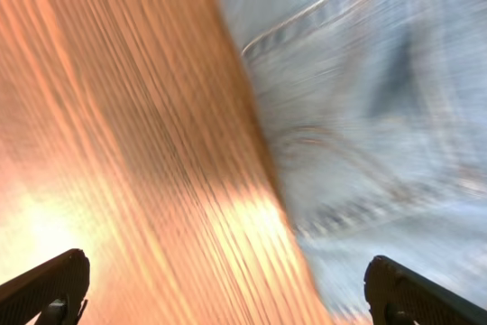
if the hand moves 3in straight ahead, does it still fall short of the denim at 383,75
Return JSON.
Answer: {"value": true}
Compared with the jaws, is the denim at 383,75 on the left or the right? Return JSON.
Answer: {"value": "right"}
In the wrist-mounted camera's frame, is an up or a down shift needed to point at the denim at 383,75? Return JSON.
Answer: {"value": "up"}
